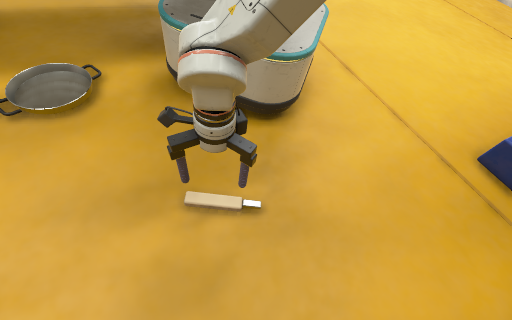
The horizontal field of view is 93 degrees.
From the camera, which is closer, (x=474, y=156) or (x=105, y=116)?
(x=105, y=116)

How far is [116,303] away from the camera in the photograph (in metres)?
0.497

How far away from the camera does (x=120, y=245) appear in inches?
22.10

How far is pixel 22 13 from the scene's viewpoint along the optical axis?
102.9cm

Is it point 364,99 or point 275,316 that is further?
point 364,99

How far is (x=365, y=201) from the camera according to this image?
0.730 meters

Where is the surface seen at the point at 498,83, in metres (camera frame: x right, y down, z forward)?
(1.274, -0.402, 1.286)

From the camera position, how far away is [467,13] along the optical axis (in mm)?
1860

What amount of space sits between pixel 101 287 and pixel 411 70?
4.922ft

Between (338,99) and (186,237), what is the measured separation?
0.784m

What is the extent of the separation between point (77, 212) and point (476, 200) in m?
1.166

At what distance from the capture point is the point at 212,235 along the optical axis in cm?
60.5

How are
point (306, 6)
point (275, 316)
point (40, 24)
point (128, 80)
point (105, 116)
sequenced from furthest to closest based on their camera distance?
point (40, 24) > point (128, 80) > point (105, 116) > point (275, 316) > point (306, 6)

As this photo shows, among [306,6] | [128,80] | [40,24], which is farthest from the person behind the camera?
[40,24]

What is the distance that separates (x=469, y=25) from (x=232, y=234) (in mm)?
2229

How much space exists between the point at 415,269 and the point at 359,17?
148.9 centimetres

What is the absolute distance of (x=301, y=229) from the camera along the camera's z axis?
2.128 feet

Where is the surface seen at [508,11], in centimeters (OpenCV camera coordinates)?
(212.0, -124.7, 205.4)

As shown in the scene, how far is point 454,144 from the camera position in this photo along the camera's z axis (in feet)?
3.097

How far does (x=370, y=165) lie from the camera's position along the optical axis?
0.817 metres

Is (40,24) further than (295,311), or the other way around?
(40,24)

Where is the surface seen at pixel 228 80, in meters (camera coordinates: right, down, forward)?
(-0.033, -0.094, 0.291)

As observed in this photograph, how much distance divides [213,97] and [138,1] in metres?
1.278
